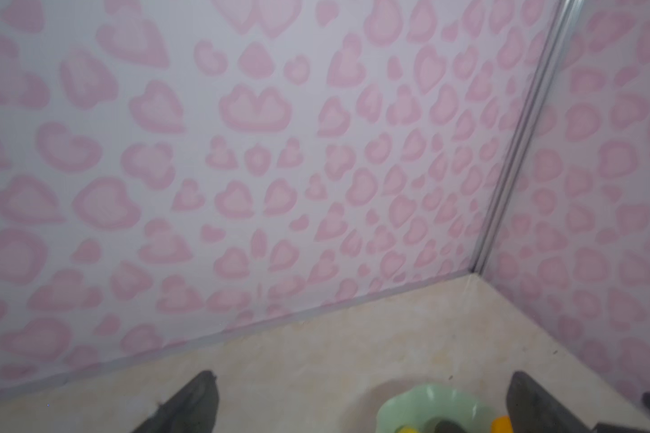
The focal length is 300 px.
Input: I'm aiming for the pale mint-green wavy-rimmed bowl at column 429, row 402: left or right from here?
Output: right
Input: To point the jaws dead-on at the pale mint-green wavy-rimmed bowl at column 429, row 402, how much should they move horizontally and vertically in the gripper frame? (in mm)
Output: 102 to the right, 334 down
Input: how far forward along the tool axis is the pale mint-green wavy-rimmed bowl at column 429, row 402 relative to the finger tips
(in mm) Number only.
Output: 214
